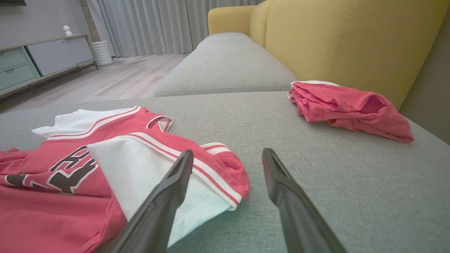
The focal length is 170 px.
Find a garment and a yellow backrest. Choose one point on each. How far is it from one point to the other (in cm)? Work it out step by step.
Garment: pixel (355, 110), depth ~ 24.4 cm
Yellow backrest: pixel (353, 43), depth ~ 46.8 cm
Offset across the image ~ 28.5 cm
Depth offset = 46.8 - 24.4 = 22.4 cm
Total distance = sqrt(offset across the image**2 + depth offset**2) = sqrt(28.5**2 + 22.4**2) = 36.2 cm
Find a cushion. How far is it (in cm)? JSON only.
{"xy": [372, 178], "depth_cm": 19.3}
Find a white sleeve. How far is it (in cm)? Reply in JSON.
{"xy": [75, 122], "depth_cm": 29.0}
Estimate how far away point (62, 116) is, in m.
0.301
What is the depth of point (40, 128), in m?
0.296
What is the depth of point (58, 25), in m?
2.158
